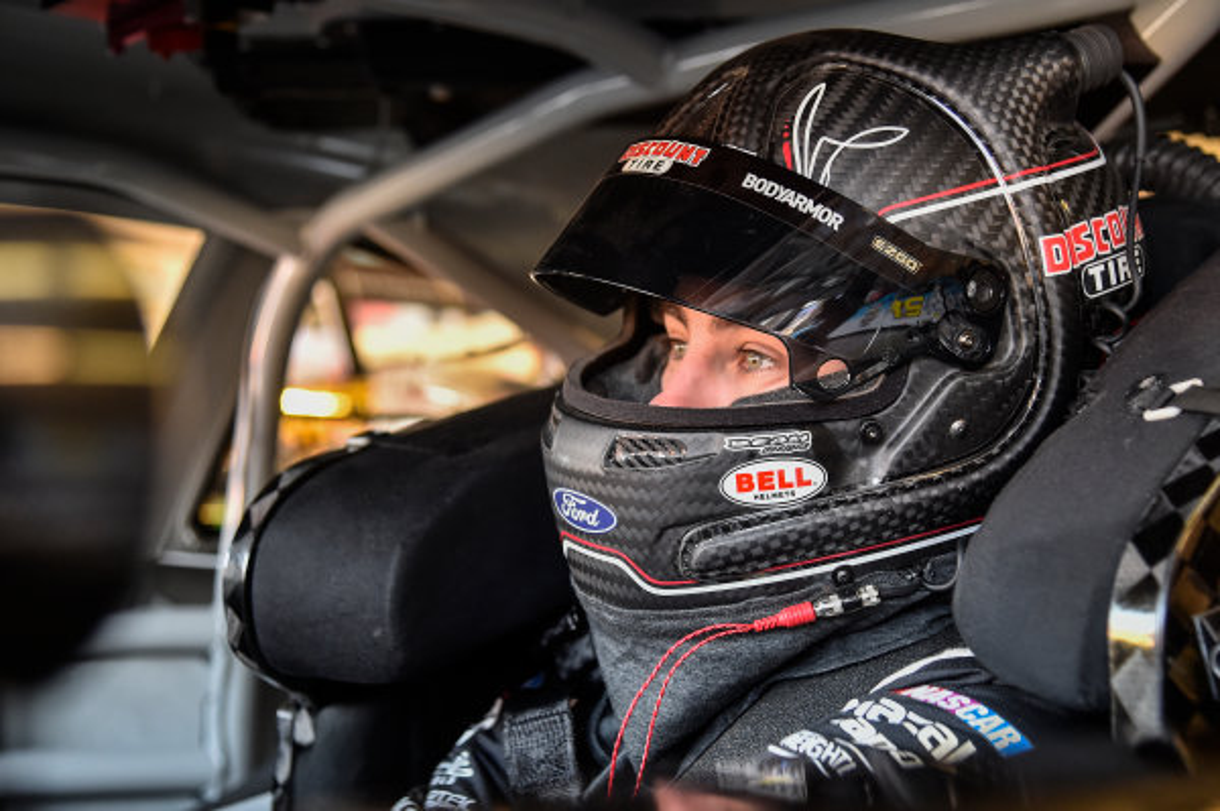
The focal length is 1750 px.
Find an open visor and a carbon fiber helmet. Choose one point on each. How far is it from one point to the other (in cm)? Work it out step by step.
Open visor: pixel (771, 263), depth ≈ 81.2 cm
Carbon fiber helmet: pixel (857, 287), depth ≈ 81.0 cm
Difference in the image plane ≈ 4.1 cm
Depth difference = 81.2 − 81.0 = 0.2 cm
Distance = √(difference in the image plane² + depth difference²) = √(4.1² + 0.2²) = 4.1 cm
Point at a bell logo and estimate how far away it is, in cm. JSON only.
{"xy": [773, 482], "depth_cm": 80.6}
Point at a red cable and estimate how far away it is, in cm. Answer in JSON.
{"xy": [718, 631], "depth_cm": 83.2}
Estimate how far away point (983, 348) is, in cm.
81.8
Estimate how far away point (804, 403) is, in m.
0.812
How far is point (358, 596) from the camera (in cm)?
92.8
